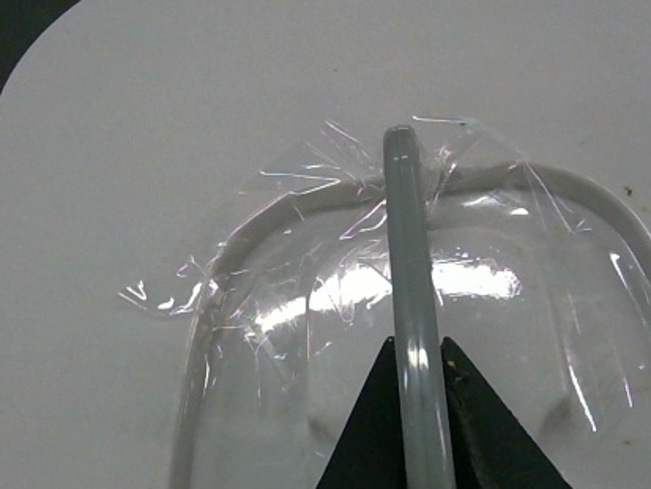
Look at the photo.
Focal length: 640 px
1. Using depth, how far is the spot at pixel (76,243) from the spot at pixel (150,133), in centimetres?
Approximately 3.4 cm.
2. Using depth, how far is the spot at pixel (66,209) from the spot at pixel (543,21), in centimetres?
Approximately 12.9 cm.
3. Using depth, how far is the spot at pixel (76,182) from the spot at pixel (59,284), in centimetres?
Approximately 3.0 cm.
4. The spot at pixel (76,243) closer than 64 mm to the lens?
no
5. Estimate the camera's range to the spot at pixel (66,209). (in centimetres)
It's 16.0 cm away.
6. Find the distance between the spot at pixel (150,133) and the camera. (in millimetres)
Roughly 167 mm from the viewpoint.
